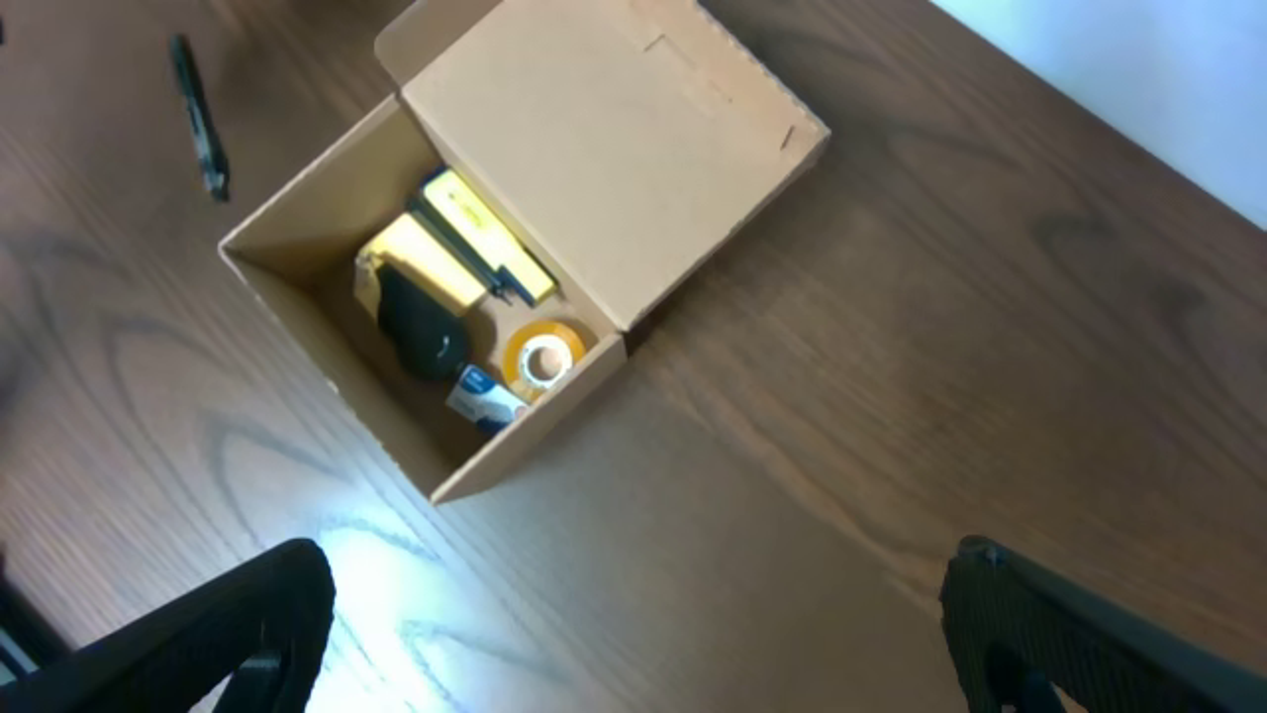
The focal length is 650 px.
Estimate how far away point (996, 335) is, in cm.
43.5
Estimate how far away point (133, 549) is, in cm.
43.1
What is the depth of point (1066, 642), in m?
0.067
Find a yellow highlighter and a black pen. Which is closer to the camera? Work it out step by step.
Yellow highlighter: at (478, 224), depth ≈ 41.7 cm
Black pen: at (212, 161), depth ≈ 46.3 cm
Comparison: 41.7 < 46.3
Closer to the camera: yellow highlighter
